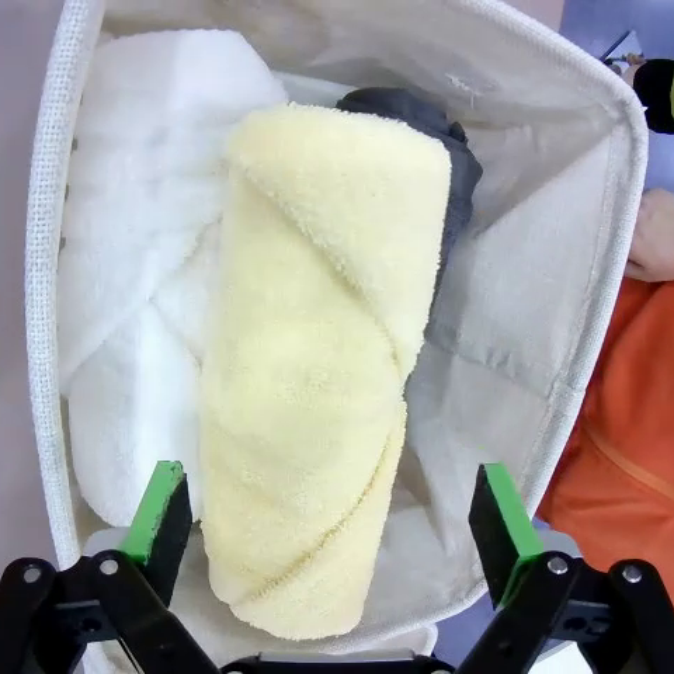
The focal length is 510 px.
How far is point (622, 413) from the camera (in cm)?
44.7
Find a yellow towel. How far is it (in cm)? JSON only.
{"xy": [333, 221], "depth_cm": 13.8}
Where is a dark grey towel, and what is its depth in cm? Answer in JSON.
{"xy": [392, 104], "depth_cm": 21.7}
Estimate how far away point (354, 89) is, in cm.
24.3
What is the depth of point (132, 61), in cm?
14.3
